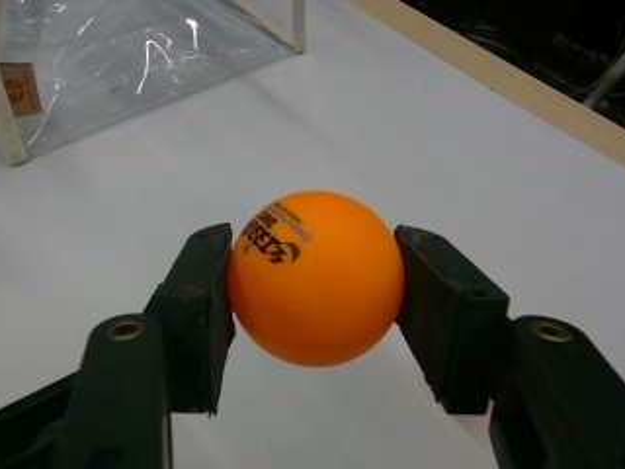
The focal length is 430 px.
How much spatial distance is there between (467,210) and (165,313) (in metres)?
0.259

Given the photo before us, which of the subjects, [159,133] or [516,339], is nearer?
[516,339]

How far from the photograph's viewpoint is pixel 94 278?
21.6cm

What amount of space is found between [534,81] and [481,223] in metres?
0.243

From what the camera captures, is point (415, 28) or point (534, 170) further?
point (415, 28)

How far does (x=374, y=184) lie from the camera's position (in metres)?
0.291

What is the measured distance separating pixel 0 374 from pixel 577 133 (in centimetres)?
46.1

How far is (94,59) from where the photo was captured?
1.061 ft

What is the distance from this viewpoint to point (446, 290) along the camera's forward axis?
7.4 centimetres

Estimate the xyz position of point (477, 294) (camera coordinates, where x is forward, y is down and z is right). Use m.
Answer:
(0.073, 0.010, 0.027)

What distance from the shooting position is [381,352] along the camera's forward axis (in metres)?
0.219

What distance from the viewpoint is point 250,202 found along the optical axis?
26.4 centimetres

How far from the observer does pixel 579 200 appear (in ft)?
1.021

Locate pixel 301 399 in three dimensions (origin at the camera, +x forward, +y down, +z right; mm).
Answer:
(199, 77, -5)

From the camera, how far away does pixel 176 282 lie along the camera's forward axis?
7.2cm

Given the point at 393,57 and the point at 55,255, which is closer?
the point at 55,255

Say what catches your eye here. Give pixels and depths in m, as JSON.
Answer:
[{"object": "ball", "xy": [315, 276], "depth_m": 0.075}]

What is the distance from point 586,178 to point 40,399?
365 millimetres
